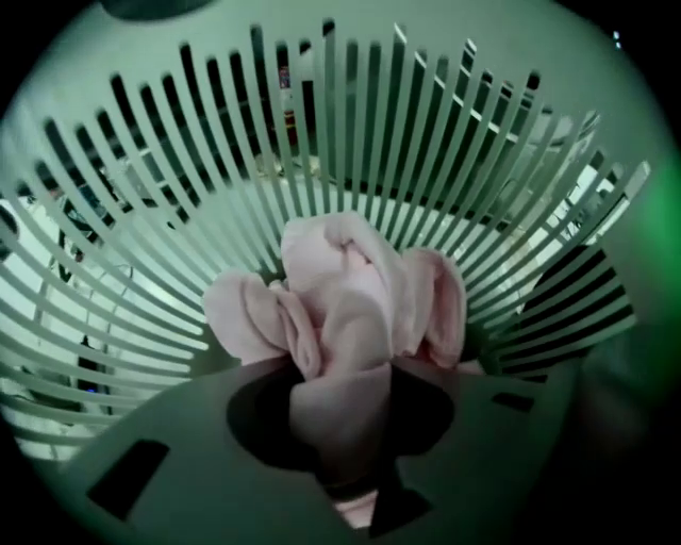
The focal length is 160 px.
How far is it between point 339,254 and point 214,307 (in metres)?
0.080

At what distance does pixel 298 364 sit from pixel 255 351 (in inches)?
0.99

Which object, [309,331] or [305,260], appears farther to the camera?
[305,260]

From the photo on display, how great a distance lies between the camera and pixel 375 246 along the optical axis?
0.308ft

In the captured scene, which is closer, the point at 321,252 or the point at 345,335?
the point at 345,335

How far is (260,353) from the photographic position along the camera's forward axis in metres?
0.074

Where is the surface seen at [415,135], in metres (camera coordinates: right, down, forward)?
(0.053, -0.095, 0.085)

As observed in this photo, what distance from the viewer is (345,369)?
0.065 m

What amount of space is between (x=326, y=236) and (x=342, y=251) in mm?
15

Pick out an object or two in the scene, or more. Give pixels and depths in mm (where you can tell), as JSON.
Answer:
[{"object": "pink garment", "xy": [341, 308], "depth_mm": 77}, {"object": "white slatted laundry basket", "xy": [138, 277]}]

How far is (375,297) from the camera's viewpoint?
0.084 meters

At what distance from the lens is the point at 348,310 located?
0.076 m

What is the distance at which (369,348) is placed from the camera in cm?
7.0

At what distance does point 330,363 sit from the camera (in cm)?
7.0

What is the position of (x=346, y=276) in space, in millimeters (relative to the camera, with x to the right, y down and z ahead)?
(4, 3, 90)

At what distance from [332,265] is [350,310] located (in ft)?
0.101

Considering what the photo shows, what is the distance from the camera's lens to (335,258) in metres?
0.096
